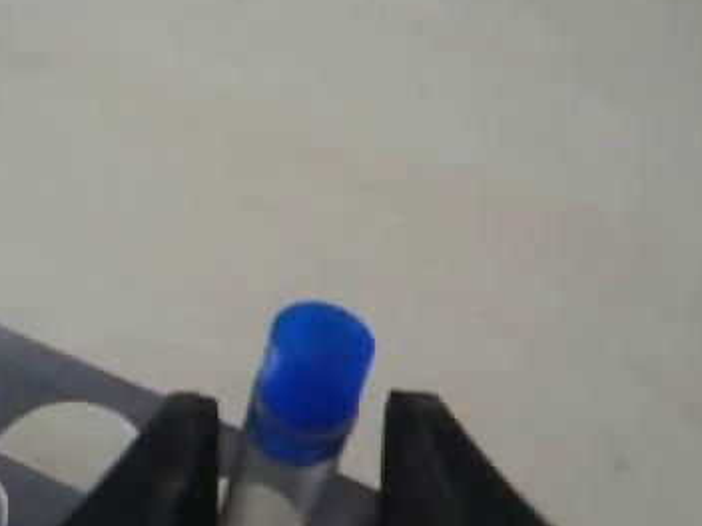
Query: At what distance from the camera does point (527, 419) appear? Use inches.
Result: Maybe 9.5 inches.
Query: What's nearer the camera in this picture, point (194, 178) or point (326, 40)?
Result: Point (194, 178), I think.
Query: camera to point (621, 497) distance pls
Use inches.
Result: I'd say 9.0 inches.
Query: Is the separation between point (164, 497) and the camera under 8 inches?
Result: Yes
Query: dist point (527, 419) to point (194, 178)? Use inches.
Result: Best guess: 4.5 inches.
